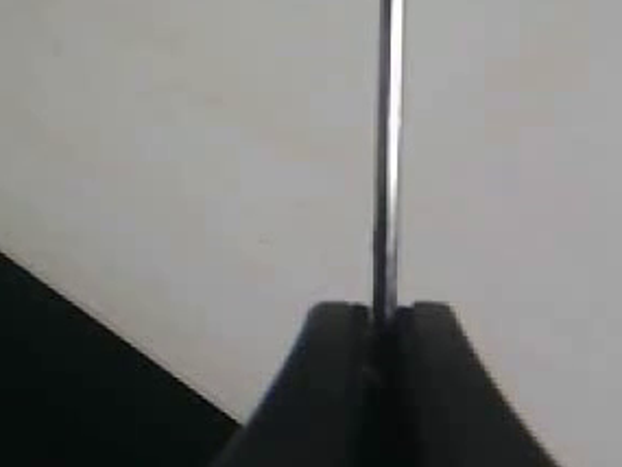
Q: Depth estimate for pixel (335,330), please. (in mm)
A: 110 millimetres
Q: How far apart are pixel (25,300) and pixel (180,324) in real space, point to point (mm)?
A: 48 millimetres
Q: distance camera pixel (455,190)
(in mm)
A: 308 millimetres
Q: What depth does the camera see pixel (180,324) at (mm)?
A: 321 millimetres
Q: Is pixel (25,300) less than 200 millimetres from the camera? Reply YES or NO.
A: NO
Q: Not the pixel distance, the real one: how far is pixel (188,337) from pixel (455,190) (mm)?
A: 88 millimetres
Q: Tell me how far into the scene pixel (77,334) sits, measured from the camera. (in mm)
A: 327 millimetres
